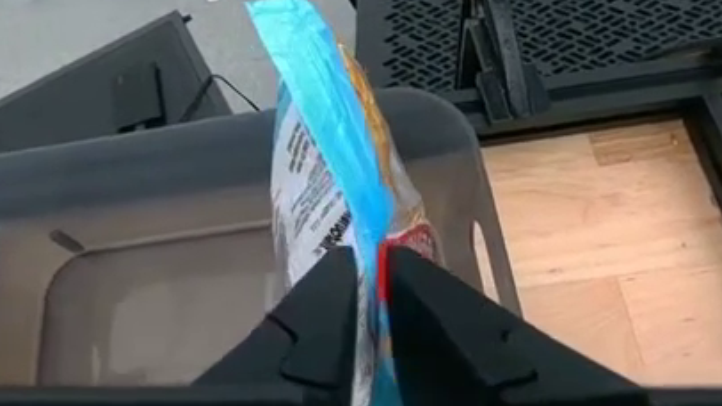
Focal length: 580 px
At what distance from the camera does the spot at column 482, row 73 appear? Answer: 24.9 cm
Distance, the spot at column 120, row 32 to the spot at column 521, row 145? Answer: 139.1 cm
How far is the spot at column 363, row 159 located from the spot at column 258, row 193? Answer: 13.2 cm
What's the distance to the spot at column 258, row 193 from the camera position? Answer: 22.9 cm
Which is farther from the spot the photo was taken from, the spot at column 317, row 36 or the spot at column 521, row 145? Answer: the spot at column 521, row 145
